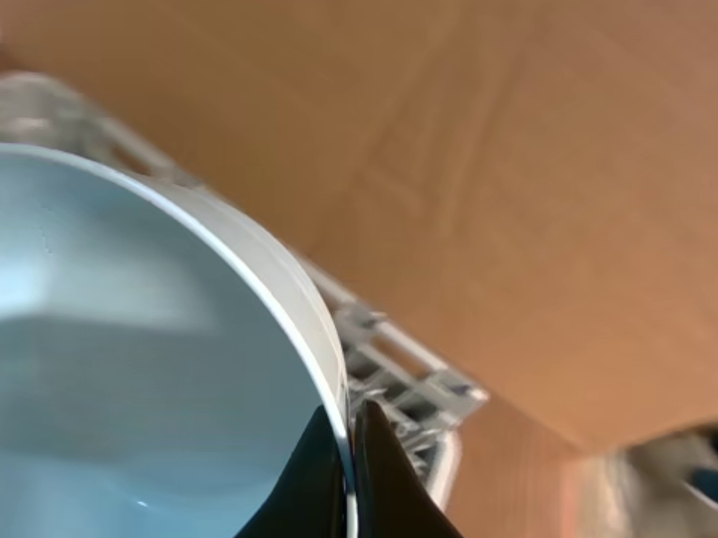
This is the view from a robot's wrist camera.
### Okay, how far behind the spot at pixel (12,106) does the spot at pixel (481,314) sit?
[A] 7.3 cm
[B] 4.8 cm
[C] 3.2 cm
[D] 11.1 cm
D

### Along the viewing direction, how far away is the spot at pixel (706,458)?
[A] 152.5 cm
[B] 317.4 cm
A

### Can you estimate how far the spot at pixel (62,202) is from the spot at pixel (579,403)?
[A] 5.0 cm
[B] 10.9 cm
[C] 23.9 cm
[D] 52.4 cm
D

